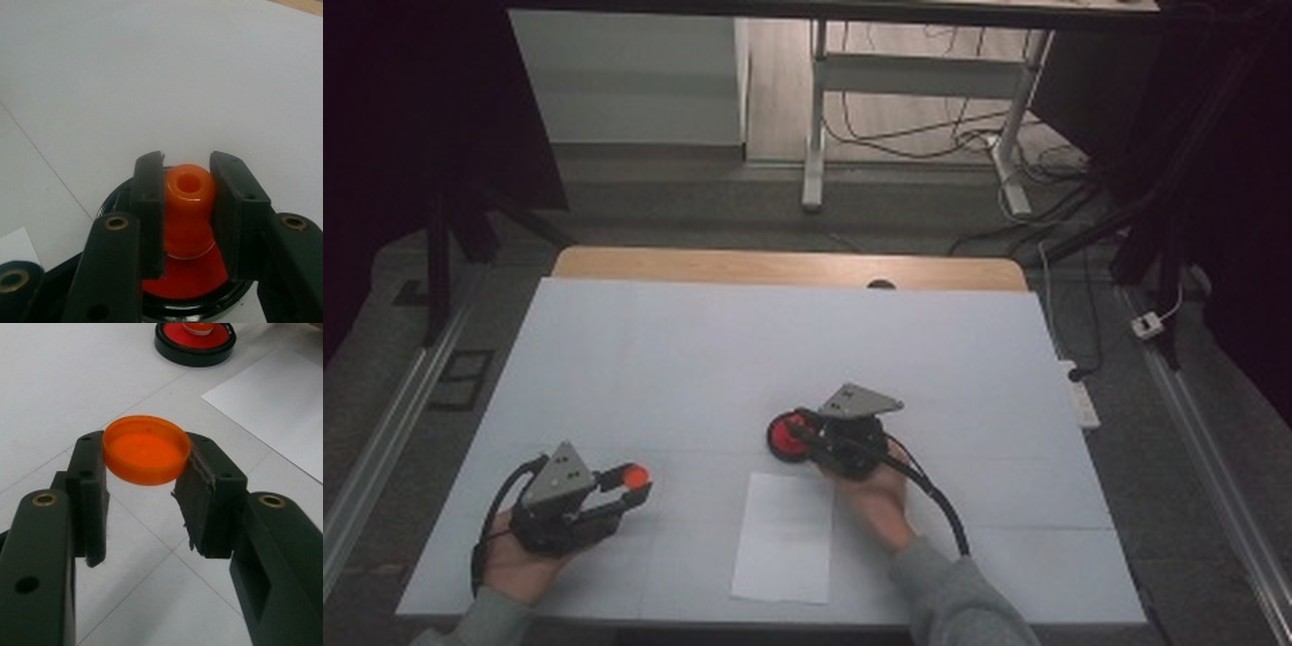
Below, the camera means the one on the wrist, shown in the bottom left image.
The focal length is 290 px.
Q1. Which is closest to the camera between the orange cap seen at (147, 448) and the point at (272, 373)? Use a full sentence.
A1. Between the orange cap seen at (147, 448) and the point at (272, 373), the one more in the foreground is the orange cap seen at (147, 448).

Q2. depth of the point at (93, 346)
I need it in centimeters. Use a full sentence.
A2. The distance between the lens and the point at (93, 346) is 25.0 centimeters.

Q3. What depth would a depth sensor at the camera report for the point at (38, 416)? I need it in centimeters. Use a full sentence.
A3. The point at (38, 416) is at a depth of 19.7 centimeters.

Q4. Camera distance of the point at (159, 401)? I need it in centimeters. Use a full sentence.
A4. The distance from the camera to the point at (159, 401) comes out to 22.0 centimeters.

Q5. From where this photo was taken, how far away is the point at (211, 342)? I need it in centimeters. Use a full sentence.
A5. The range from the camera to the point at (211, 342) is 24.9 centimeters.

Q6. Need depth of the point at (229, 440) from the camera. I need it in centimeters. Use a full sentence.
A6. The estimated depth of the point at (229, 440) from the camera is 20.7 centimeters.

Q7. What distance separates the point at (292, 539) from the camera? I need it in centimeters. Use a full sentence.
A7. Relative to the camera, the point at (292, 539) sits at a depth of 7.0 centimeters.

